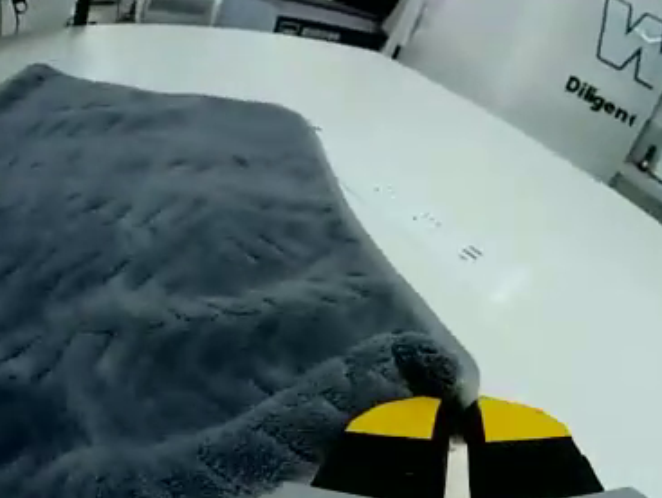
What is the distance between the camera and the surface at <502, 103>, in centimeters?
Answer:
220.1 centimeters
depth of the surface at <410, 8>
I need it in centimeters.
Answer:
205.6 centimeters
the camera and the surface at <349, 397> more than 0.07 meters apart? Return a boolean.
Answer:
True
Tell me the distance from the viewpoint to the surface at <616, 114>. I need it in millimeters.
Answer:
1707 millimeters
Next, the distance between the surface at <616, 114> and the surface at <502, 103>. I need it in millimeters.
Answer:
766 millimeters
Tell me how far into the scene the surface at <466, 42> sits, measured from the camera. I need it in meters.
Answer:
2.144 meters
